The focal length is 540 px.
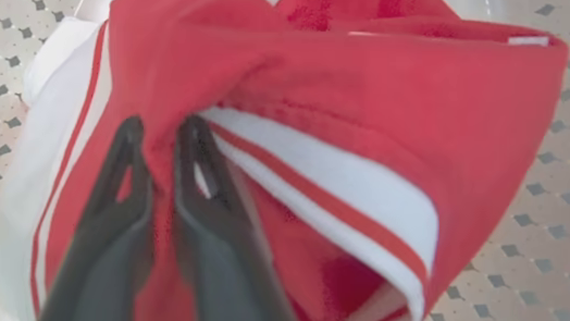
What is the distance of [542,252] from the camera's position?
7.76 inches

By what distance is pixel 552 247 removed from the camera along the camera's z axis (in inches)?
7.67

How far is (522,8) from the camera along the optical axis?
0.770ft

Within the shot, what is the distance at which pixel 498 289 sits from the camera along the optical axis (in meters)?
0.208
